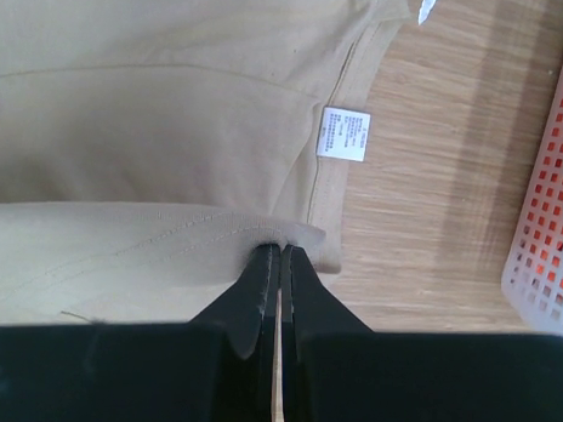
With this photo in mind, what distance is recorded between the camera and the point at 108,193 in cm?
27.7

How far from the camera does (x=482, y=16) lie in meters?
0.316

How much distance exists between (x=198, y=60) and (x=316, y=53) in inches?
2.84

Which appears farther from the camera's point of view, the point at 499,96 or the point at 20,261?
the point at 499,96

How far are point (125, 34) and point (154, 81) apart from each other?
29mm

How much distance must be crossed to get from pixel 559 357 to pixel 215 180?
26.7cm

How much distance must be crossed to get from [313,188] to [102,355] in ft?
0.924

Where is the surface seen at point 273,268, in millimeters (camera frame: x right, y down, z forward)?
(-2, 14, 116)

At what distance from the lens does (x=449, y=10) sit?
1.011 ft

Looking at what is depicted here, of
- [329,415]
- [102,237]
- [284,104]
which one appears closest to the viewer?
[329,415]

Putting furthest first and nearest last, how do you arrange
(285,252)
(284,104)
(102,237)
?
(284,104), (102,237), (285,252)

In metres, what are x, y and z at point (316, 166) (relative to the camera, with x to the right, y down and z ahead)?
(0.023, -0.029, 0.309)

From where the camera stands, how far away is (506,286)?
0.363m

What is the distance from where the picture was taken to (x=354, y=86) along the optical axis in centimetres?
30.3

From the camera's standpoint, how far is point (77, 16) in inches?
9.75

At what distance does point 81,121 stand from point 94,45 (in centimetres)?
4.2

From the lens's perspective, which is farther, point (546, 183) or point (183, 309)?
point (546, 183)

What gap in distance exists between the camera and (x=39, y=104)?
0.254 meters

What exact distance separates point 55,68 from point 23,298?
0.130m

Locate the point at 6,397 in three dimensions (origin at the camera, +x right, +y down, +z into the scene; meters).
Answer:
(-0.018, 0.012, 0.032)

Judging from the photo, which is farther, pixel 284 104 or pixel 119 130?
pixel 284 104

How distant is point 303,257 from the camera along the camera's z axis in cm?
12.5

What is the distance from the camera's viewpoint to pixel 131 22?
0.839 ft
